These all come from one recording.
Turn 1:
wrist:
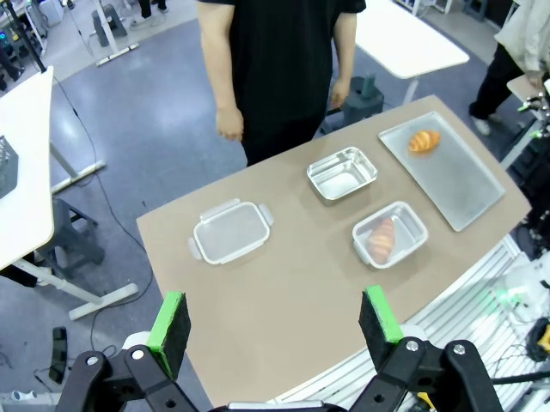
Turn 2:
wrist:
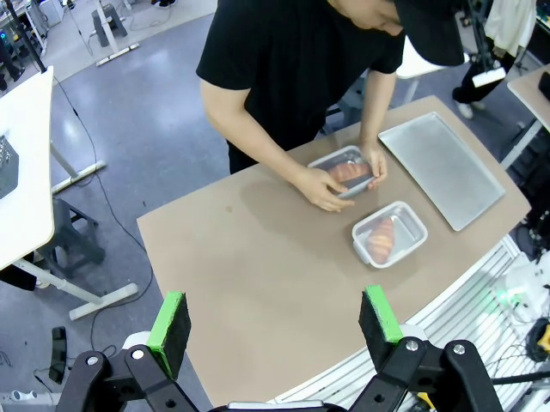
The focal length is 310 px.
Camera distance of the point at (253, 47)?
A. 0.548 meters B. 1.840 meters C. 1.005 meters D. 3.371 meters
A.
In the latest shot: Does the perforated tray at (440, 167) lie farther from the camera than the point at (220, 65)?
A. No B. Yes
B.
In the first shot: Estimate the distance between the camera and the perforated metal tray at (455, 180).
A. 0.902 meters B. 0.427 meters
A.
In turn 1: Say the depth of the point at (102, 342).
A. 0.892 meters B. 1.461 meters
B.
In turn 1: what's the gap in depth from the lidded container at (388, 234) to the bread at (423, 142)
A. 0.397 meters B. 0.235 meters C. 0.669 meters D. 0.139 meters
D.
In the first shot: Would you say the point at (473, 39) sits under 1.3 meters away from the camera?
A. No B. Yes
A.
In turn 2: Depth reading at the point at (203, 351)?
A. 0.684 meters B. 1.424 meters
A.
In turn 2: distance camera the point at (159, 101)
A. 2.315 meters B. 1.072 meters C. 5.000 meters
A.
